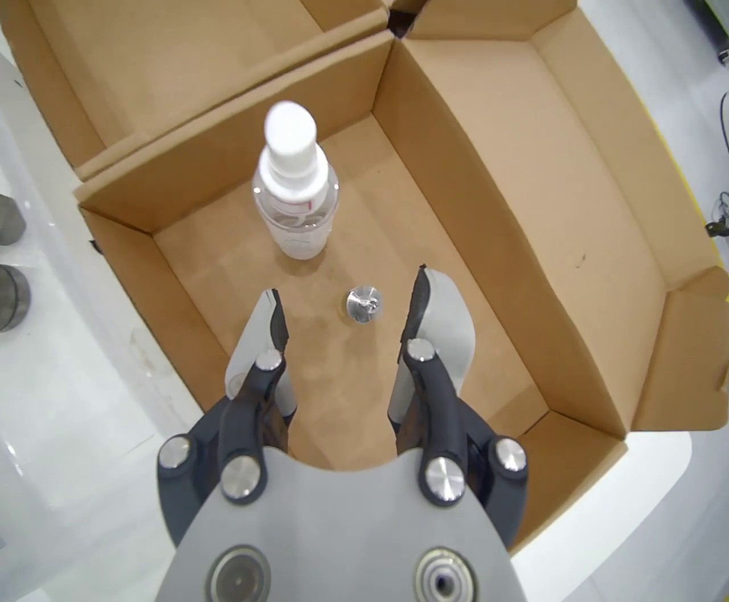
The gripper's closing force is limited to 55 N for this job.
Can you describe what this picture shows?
A two-fingered gripper is held over an open cardboard box that contains a clear bottle with a white top and a small shiny metal object.
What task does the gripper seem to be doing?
The gripper seems to be reaching for a small shiny metal object in a cardboard box.
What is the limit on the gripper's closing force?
The closing force is limited to 55 N.
Need to know if point 195,329 is further from the camera than point 449,445.
Yes
what is distance between point 107,161 and the brown cardboard box at 514,170
24.2 cm
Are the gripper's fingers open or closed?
Open
Which has the lower depth value, the brown cardboard box at 514,170 or point 160,321?
Point 160,321
